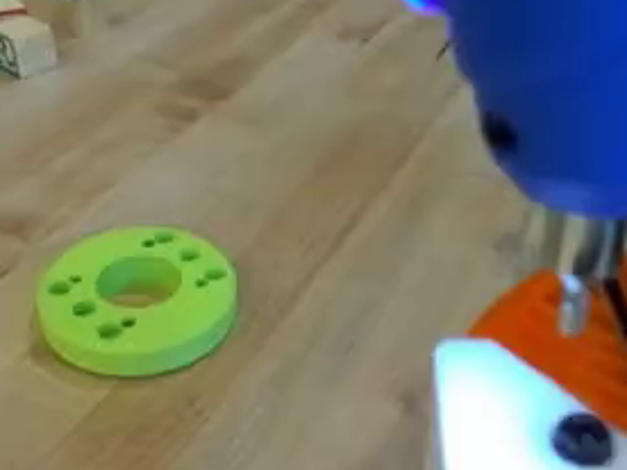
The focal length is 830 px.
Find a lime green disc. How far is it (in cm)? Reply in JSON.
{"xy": [139, 287], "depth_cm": 40.1}
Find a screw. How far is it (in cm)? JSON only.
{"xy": [582, 443], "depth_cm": 11.6}
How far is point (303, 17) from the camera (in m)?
0.698
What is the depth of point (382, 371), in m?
0.384
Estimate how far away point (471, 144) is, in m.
0.560
